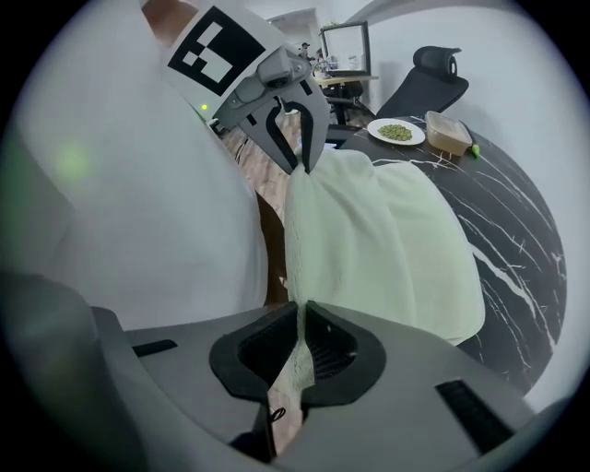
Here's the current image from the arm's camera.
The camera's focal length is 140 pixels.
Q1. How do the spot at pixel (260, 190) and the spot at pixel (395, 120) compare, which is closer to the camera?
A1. the spot at pixel (395, 120)

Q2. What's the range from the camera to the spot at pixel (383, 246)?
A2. 0.145 metres

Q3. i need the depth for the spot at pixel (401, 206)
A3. 0.188 metres

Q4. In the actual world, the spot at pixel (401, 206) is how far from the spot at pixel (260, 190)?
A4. 1.415 metres

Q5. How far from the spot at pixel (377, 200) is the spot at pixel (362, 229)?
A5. 0.060 metres

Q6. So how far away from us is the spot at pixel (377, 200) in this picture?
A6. 0.179 metres

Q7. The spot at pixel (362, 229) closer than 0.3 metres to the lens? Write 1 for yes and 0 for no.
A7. 1

